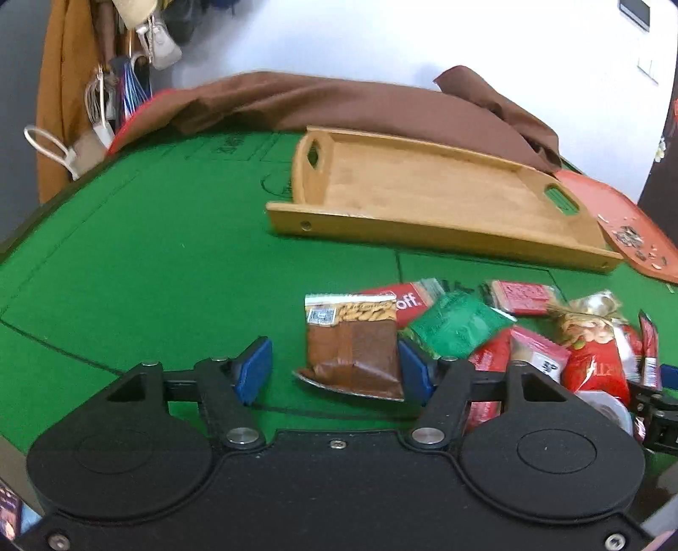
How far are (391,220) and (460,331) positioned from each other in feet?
0.376

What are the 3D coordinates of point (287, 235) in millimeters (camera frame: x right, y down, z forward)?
(-42, -26, 261)

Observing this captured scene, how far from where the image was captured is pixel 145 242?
0.239 metres

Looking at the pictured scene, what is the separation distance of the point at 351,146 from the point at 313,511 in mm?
442

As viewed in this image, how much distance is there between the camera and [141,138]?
1.429 ft

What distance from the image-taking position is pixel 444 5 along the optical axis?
0.700 m

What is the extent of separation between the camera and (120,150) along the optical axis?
0.400 m

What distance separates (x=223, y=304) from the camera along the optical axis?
0.643 feet

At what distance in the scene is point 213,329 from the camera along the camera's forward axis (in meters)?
0.179

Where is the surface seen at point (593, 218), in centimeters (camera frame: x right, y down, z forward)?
(31.4, -6.0, 29.1)

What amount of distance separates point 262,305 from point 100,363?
0.114 m

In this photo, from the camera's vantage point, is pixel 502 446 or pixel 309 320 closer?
pixel 502 446

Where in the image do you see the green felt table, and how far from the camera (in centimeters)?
(148, 271), 21.1 centimeters

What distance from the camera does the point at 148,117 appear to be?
39.0 centimetres

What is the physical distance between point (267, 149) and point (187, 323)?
324 mm

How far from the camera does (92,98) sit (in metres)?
0.570

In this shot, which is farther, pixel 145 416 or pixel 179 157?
pixel 179 157

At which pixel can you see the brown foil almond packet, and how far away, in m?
[353, 344], 0.149 m

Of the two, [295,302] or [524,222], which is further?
[524,222]
